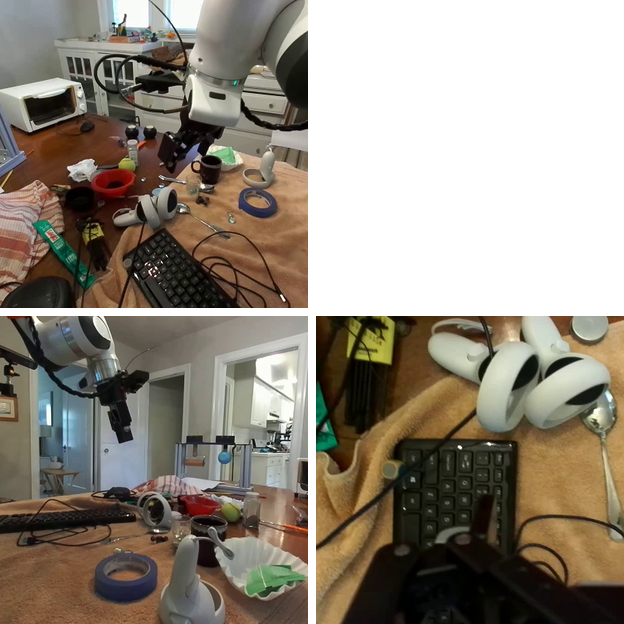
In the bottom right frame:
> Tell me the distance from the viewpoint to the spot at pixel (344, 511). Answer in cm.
39.3 cm
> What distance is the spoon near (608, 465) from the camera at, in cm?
38.6 cm
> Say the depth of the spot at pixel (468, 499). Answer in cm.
38.3 cm
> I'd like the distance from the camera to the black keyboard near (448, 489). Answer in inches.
15.2 in
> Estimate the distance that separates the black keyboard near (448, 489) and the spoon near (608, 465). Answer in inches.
7.4 in
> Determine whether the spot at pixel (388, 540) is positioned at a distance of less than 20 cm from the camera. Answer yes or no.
No
